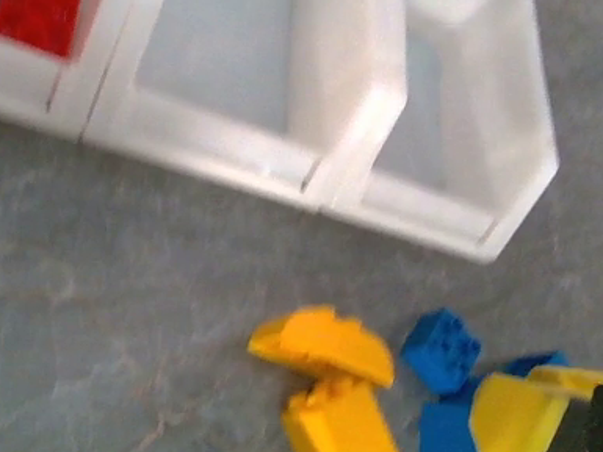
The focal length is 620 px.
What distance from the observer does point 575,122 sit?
1.720 ft

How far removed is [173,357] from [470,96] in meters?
0.253

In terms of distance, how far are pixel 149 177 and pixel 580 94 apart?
1.362 ft

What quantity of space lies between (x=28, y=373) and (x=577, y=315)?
0.361m

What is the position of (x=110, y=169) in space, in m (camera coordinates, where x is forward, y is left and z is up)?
(0.281, 0.089, 0.026)

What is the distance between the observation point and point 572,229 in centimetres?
47.2

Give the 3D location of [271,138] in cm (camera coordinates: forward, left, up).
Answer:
(28.0, 1.4, 4.0)

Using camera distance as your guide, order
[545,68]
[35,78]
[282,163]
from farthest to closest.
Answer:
[545,68] > [282,163] > [35,78]

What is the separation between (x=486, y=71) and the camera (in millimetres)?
394

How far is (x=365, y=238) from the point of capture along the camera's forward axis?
355 mm

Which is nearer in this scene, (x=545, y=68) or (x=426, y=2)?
(x=426, y=2)

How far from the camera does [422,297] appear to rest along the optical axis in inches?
14.37

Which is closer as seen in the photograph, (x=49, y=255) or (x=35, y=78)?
(x=35, y=78)

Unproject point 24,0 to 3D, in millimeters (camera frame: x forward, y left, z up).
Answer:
(255, 120, 97)

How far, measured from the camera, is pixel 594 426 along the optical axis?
94 mm

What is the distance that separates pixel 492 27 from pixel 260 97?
0.550 feet

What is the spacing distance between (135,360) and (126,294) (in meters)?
0.028

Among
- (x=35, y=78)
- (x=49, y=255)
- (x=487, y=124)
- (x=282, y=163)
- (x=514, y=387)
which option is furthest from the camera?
(x=487, y=124)

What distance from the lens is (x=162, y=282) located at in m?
0.279

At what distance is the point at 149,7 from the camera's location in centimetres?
22.8

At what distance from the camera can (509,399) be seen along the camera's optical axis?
0.602ft

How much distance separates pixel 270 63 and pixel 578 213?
0.279 meters

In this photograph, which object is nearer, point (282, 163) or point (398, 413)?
point (282, 163)
